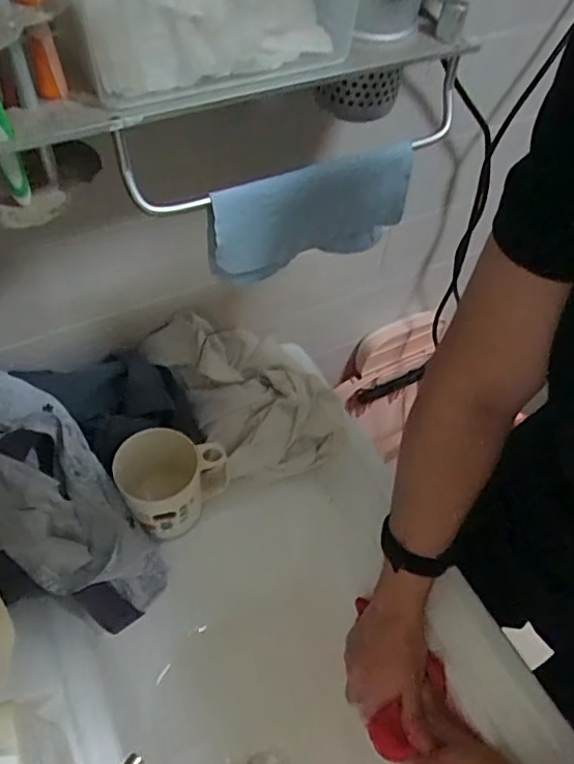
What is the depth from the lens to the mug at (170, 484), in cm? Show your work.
Edges: (113, 479), (228, 479)
Actual size across the line of sight ≈ 11.8 cm
Size in pixels = 228 - 113 = 115 px
Focal length ≈ 580 px
Depth = focal length · actual size / size in pixels = 580 · 11.8 / 115 = 59.5 cm
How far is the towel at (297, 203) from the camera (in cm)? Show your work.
Edges: (207, 245), (408, 189)
Actual size across the line of sight ≈ 15.5 cm
Size in pixels = √((408 - 207)² + (245 - 189)²) = 209 px
Depth = focal length · actual size / size in pixels = 580 · 15.5 / 209 = 43.0 cm
